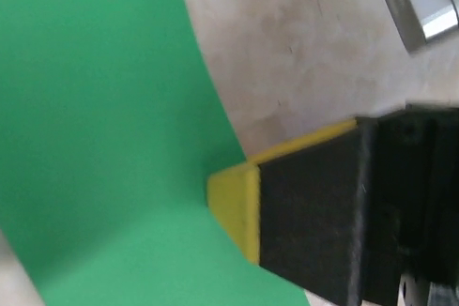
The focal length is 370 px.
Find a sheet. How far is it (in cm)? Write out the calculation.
Pixel: (82, 143)
Endpoints: (0, 226), (234, 132)
Size in pixels = sqrt((234 - 0)^2 + (226 - 132)^2) = 252 px
Actual size ≈ 10.0 cm
Distance from the camera = focal length * actual size / size in pixels = 370 * 10.0 / 252 = 14.7 cm
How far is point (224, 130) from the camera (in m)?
0.163
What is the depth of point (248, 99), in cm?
16.8
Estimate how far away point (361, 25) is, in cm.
20.1
